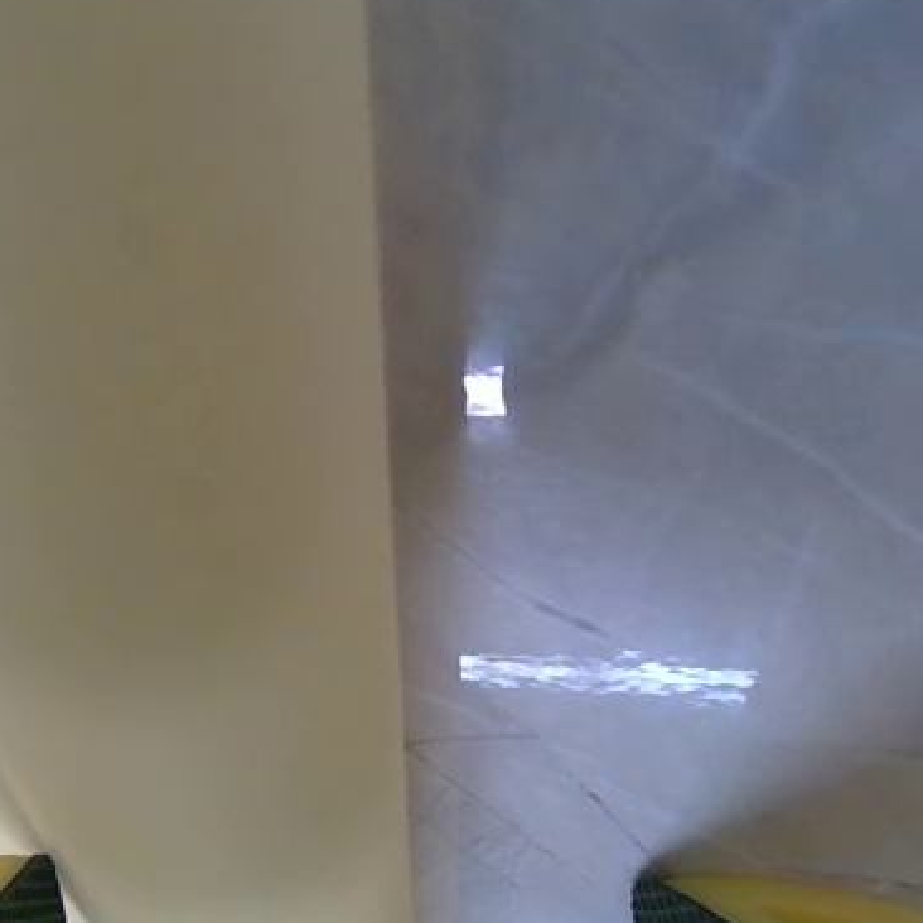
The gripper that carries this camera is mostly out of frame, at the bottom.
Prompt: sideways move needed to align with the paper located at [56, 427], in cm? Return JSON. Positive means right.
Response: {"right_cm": -2.1}

